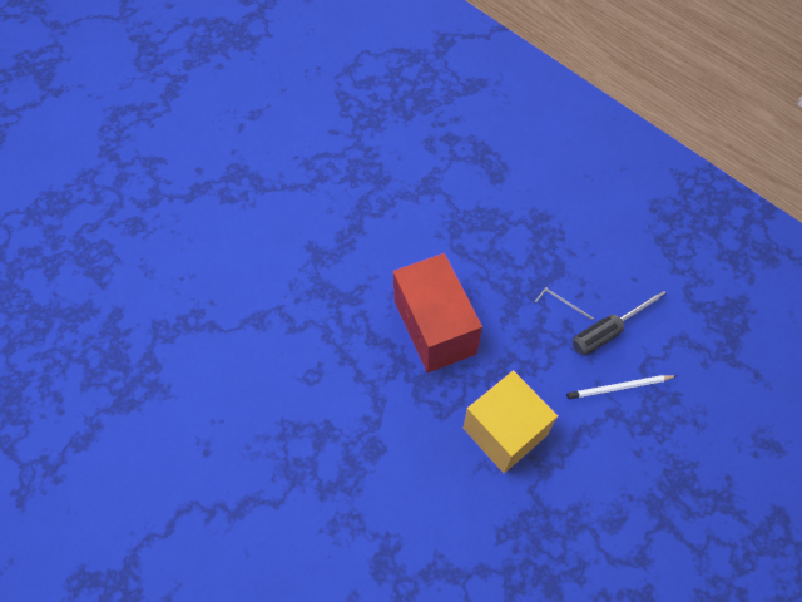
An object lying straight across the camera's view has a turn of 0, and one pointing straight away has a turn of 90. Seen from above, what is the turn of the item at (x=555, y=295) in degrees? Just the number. 38
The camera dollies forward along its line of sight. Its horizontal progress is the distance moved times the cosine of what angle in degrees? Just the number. 61
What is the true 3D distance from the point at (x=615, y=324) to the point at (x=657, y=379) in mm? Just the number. 69
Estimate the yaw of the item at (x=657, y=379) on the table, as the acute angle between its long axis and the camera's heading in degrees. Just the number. 80
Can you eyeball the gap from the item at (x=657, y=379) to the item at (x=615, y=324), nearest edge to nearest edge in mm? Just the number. 35
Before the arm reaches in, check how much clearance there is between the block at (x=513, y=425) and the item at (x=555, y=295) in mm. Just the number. 112
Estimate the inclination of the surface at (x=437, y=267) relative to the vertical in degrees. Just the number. 90
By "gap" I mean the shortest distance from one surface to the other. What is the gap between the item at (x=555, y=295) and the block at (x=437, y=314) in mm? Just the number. 85
